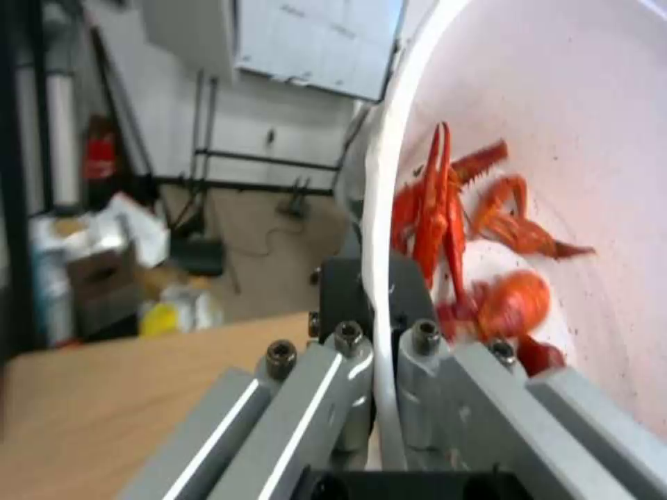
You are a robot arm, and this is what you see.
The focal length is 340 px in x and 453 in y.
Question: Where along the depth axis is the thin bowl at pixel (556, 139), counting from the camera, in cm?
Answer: 20.7

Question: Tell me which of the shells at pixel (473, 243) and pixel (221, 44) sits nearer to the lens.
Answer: shells at pixel (473, 243)

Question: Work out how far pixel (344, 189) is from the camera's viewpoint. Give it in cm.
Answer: 223.5

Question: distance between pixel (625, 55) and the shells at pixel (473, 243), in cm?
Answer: 10.6

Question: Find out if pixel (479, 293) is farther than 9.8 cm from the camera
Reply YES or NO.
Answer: YES.

